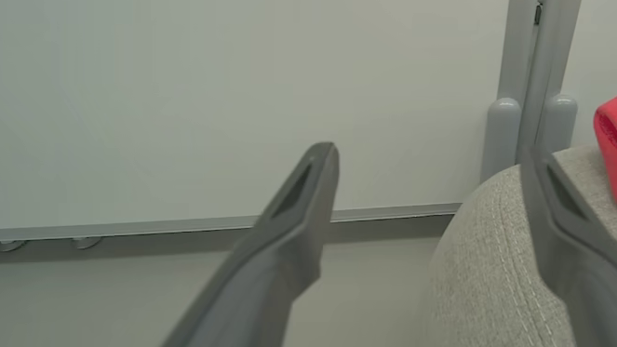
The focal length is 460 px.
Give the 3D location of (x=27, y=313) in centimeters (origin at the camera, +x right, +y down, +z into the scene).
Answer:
(-32.3, 16.1, 62.2)

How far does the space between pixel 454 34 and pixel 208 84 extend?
0.264 m

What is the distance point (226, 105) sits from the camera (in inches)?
20.20

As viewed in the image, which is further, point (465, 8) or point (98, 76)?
point (98, 76)

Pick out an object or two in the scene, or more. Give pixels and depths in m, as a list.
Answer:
- seat [505,307]: 0.185 m

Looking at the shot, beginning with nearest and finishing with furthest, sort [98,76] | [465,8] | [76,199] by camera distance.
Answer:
1. [465,8]
2. [98,76]
3. [76,199]

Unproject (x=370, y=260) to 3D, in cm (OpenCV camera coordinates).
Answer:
(8.2, 11.3, 59.8)

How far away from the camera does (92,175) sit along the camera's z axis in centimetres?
57.7

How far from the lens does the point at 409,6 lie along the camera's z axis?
43.4cm

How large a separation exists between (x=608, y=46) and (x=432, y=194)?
0.896ft

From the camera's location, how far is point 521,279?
187 millimetres

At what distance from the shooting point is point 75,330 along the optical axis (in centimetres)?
59.2

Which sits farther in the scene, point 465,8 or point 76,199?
point 76,199

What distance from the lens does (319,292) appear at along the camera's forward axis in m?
0.573

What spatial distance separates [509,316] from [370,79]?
0.342m

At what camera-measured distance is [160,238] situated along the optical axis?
0.692m

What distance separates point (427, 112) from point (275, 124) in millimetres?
171

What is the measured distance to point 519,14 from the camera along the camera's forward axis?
428 mm
